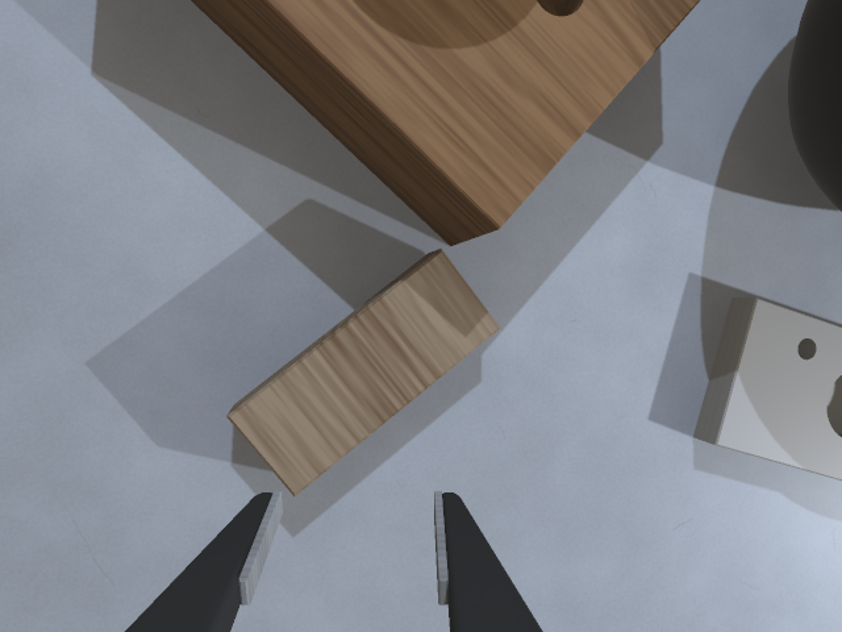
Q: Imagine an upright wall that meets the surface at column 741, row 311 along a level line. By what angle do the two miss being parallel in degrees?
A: Roughly 0 degrees.
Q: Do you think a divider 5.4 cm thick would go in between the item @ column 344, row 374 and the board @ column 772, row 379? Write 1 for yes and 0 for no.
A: 1
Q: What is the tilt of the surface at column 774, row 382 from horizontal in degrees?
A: Roughly 0 degrees.
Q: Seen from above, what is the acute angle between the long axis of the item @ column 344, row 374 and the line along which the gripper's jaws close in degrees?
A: Roughly 38 degrees.
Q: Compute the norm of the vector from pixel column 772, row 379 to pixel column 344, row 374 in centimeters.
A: Roughly 14.0 cm.
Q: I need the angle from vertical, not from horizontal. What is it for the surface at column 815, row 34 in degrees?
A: Roughly 24 degrees.
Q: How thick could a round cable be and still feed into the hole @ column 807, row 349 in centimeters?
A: Roughly 0.7 cm.
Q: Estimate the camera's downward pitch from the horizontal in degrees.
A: Roughly 79 degrees.
